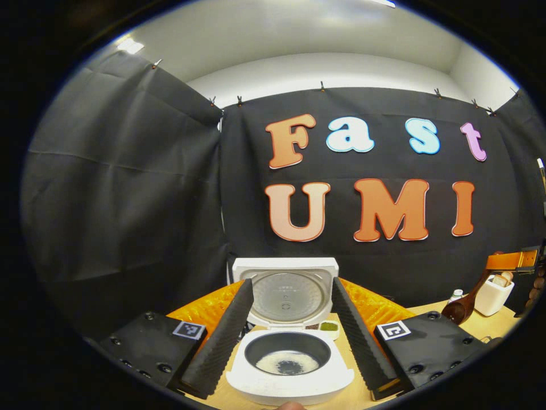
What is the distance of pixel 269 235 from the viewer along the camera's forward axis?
3.390ft

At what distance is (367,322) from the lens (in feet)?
0.240

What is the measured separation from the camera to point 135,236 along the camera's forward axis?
0.517 m

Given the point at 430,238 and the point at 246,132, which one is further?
the point at 246,132

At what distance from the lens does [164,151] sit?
688 mm

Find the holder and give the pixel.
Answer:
(492, 296)

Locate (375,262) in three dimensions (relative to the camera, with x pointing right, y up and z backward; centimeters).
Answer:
(48.7, -31.7, -73.3)

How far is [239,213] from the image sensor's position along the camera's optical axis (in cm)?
109.2

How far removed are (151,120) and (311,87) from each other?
970 millimetres

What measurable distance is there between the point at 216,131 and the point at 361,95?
967mm

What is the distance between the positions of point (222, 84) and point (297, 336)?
2.010 meters

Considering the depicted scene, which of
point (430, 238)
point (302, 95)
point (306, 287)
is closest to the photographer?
point (306, 287)

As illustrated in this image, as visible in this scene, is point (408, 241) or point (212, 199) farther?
point (212, 199)

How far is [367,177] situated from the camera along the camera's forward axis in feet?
2.555

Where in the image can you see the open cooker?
(289, 373)

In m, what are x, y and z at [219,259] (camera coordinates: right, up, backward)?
(-0.334, -0.377, -1.034)

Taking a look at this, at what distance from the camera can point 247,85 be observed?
117.7cm

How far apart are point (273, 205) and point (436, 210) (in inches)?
34.27

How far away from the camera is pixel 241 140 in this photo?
1095 mm
